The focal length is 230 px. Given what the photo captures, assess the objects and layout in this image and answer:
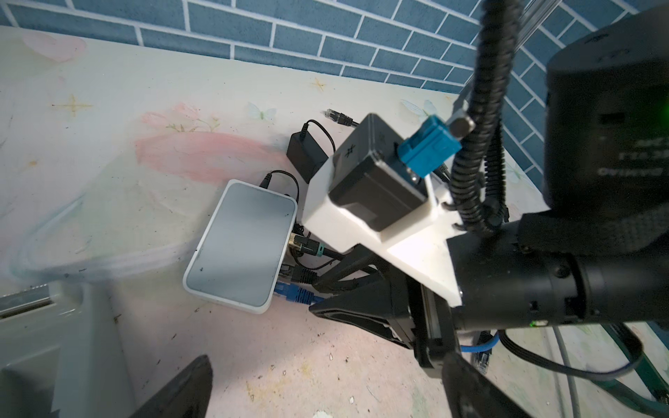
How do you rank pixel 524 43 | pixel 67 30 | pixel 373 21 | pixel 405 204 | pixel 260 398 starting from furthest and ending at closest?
pixel 524 43 > pixel 373 21 > pixel 67 30 > pixel 260 398 > pixel 405 204

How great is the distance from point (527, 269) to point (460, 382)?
0.08 metres

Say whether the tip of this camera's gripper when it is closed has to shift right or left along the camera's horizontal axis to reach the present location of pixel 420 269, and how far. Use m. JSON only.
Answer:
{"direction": "right", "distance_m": 0.045}

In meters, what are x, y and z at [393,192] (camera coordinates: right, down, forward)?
(0.025, -0.012, 0.086)

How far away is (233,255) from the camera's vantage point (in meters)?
0.20

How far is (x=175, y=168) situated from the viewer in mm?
251

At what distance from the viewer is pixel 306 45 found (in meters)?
0.42

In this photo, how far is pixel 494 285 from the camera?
0.408 ft

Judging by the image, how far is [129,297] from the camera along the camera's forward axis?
185mm

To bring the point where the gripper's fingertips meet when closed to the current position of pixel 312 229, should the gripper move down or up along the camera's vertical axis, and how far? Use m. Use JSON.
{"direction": "up", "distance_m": 0.051}

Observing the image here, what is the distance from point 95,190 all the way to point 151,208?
4.7 centimetres

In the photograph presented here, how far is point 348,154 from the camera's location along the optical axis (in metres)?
0.09

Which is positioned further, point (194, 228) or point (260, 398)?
point (194, 228)

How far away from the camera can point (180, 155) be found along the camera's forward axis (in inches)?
10.24

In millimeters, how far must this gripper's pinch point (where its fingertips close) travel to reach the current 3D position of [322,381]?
132

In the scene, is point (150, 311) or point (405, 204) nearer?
point (405, 204)

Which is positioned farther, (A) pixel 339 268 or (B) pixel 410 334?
(A) pixel 339 268

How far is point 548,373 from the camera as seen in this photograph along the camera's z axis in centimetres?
29.3

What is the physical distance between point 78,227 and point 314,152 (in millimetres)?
228

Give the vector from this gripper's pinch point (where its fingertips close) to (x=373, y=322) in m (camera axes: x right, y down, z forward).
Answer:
(0.038, 0.017, 0.086)

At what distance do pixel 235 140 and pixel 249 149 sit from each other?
0.066ft

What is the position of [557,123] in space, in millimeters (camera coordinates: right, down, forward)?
(93, -40, 94)

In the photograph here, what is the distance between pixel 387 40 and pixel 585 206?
0.50 m

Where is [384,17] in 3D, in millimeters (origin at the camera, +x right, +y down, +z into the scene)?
(107, -362, 429)

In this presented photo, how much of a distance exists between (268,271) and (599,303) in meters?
0.20

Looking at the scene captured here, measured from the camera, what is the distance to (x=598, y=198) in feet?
0.31

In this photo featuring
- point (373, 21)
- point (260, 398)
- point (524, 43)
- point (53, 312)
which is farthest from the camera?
point (524, 43)
